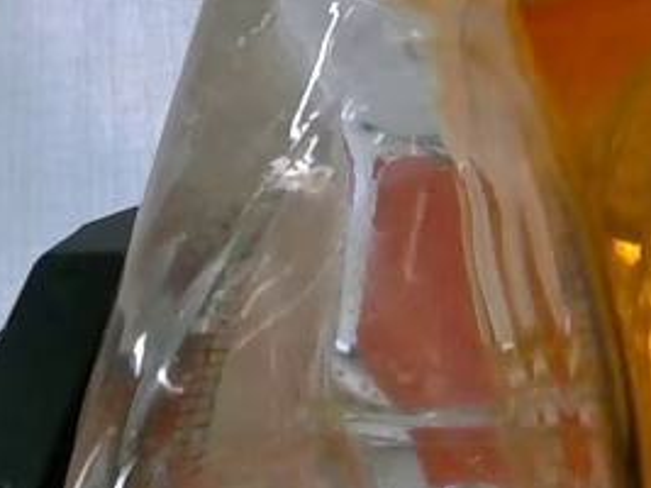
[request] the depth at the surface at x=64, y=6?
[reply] Its depth is about 30 inches.
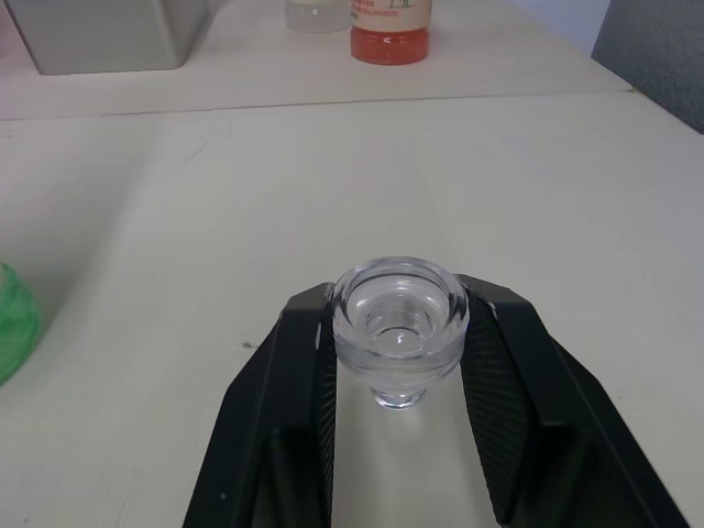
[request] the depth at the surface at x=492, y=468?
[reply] Its depth is about 3 inches.
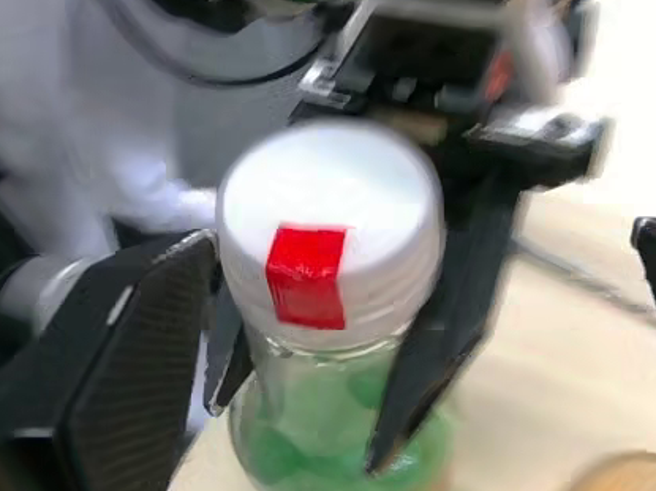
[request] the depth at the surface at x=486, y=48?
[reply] Its depth is about 6 inches.
